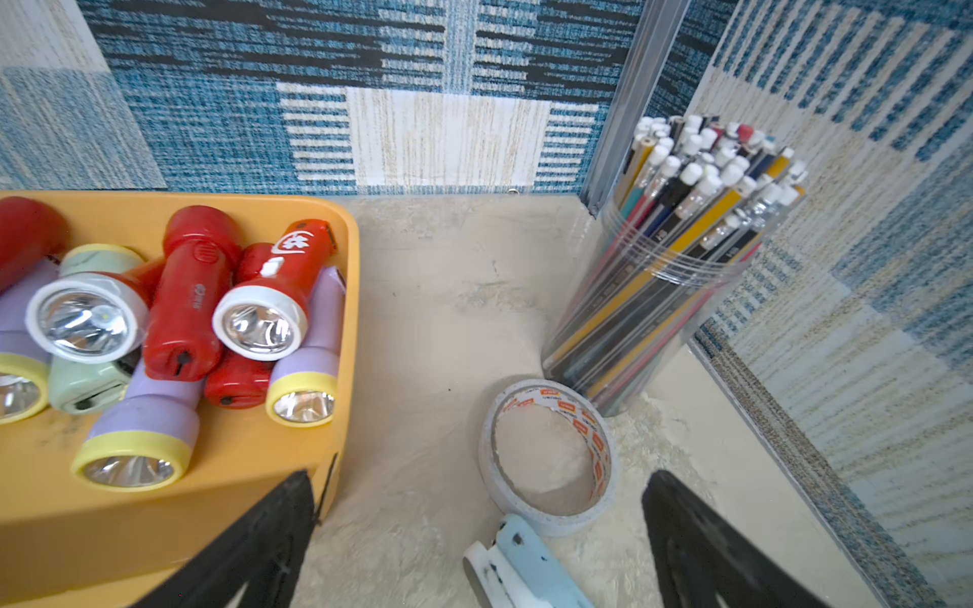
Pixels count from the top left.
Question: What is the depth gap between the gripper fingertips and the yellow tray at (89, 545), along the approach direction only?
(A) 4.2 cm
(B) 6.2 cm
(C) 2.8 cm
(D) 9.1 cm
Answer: (A) 4.2 cm

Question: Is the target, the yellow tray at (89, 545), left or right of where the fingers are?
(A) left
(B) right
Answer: (A) left

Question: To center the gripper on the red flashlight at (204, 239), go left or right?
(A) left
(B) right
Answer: (A) left

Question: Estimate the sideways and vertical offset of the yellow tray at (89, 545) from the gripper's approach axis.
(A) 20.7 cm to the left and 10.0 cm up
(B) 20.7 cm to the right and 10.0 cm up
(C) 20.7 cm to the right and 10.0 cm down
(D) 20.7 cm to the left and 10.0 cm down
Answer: (D) 20.7 cm to the left and 10.0 cm down

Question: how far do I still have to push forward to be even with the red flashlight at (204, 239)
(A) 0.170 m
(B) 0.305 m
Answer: (A) 0.170 m

